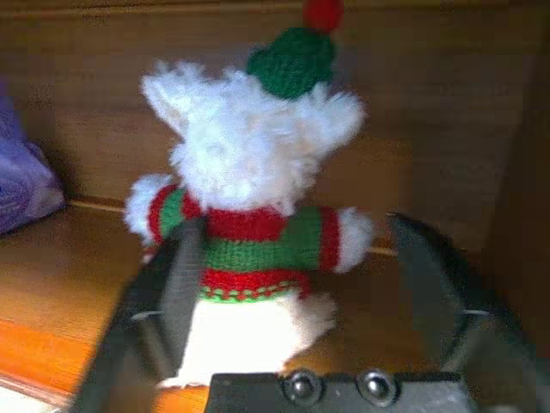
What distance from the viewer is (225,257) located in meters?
0.137

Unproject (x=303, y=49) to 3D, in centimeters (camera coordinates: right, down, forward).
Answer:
(1.3, -6.0, 12.9)

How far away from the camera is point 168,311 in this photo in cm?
7.7

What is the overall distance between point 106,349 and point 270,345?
9.2 centimetres

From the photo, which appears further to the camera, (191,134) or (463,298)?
(191,134)

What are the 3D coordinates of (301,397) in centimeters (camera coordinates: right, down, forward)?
(0.6, 3.5, 6.1)

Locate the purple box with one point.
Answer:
(21,186)

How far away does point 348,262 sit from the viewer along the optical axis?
0.170 meters

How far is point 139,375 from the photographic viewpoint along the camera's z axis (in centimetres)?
7.0

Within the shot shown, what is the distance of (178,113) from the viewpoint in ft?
0.451

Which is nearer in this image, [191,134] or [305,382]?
[305,382]

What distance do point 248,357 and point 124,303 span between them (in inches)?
3.32

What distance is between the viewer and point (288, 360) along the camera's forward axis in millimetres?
146

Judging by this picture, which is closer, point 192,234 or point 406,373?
point 406,373

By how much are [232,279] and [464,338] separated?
87mm

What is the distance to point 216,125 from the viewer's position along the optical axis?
0.417ft

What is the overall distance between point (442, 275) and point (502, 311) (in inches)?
0.55

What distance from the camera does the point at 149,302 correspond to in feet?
0.242

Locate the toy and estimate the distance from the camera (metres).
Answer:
(250, 231), 0.137 metres
